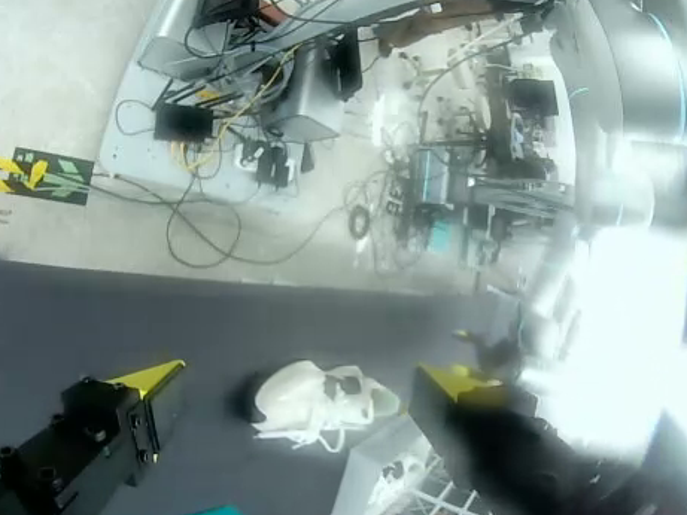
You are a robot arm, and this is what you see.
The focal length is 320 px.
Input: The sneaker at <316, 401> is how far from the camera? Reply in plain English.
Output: Depth: 40.4 cm.
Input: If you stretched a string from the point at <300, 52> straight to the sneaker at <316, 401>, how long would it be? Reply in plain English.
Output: Close to 114.3 cm.
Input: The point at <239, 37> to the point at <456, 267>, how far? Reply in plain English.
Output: 280.8 cm
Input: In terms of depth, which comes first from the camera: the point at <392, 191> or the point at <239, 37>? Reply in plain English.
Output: I'd say the point at <239, 37>.
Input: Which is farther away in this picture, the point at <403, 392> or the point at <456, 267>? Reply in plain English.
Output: It would be the point at <456, 267>.
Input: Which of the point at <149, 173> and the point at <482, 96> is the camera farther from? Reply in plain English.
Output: Looks like the point at <482, 96>.
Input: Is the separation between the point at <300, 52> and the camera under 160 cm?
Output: Yes.
